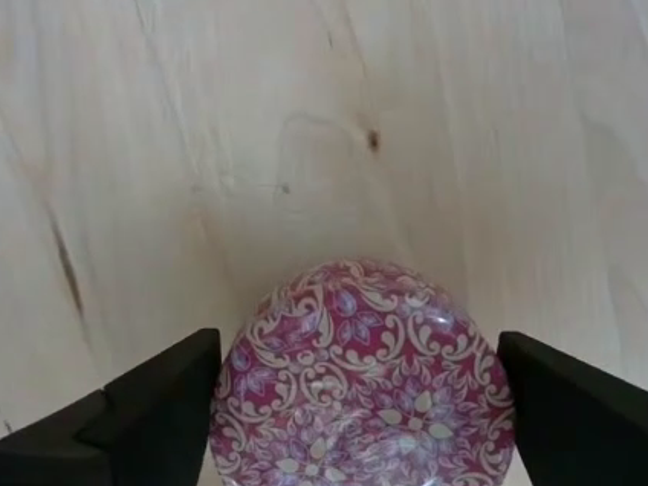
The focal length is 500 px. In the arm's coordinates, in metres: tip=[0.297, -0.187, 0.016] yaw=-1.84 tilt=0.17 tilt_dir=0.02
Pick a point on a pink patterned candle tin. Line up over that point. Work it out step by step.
Pink patterned candle tin: pixel (362, 398)
Where the gripper would land: (357, 352)
Offset right in the picture: about 0.001 m
Offset up in the picture: about -0.002 m
Picture right, in the arm's axes = (cos(yaw), sin(yaw)) = (cos(-1.84), sin(-1.84)) = (-0.266, -0.964)
Picture up, in the arm's axes = (-sin(yaw), cos(yaw)) = (0.964, -0.266)
Move = offset right * picture right + offset up * picture up = 0.001 * (-0.266, -0.964) + (-0.002) * (0.964, -0.266) = (-0.002, 0.000) m
New position = tip + move = (0.297, -0.187) + (-0.002, 0.000) = (0.295, -0.187) m
Distance to move = sqrt((-0.002)^2 + 0.000^2) = 0.002 m
Lined up already (within 0.02 m)? 0.002 < 0.02, so yes
